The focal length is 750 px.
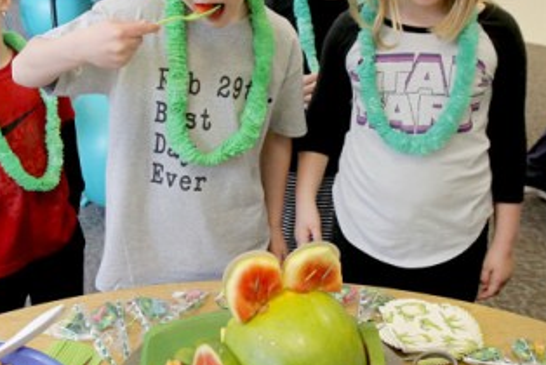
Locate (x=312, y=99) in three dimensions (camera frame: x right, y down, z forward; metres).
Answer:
(0.10, -0.21, 1.84)

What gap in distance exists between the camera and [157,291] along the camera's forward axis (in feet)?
4.69

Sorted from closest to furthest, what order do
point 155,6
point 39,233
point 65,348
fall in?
point 65,348 < point 155,6 < point 39,233

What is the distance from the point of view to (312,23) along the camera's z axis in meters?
2.23

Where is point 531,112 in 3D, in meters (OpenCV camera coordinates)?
(1.67, -0.46, 4.89)

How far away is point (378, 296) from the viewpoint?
55.5 inches

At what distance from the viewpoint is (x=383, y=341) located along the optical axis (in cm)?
127

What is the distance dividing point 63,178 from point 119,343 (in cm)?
81

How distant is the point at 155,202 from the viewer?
5.29 feet

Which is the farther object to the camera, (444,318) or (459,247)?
(459,247)

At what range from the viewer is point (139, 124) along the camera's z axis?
1560mm

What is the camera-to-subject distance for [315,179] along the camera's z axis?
6.10 feet

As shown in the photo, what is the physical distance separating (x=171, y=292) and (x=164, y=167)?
30 cm

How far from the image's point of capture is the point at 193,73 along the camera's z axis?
1553 millimetres

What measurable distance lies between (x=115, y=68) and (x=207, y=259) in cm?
46

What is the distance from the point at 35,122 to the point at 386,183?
35.3 inches

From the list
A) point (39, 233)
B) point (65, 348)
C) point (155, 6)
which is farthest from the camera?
point (39, 233)

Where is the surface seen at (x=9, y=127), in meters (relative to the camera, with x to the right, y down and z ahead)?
(-0.66, -0.14, 1.84)

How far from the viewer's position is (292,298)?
3.37 feet

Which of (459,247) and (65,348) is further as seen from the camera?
(459,247)

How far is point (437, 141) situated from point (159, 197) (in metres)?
0.62

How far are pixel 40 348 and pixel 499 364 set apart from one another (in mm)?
749

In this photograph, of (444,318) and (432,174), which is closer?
(444,318)
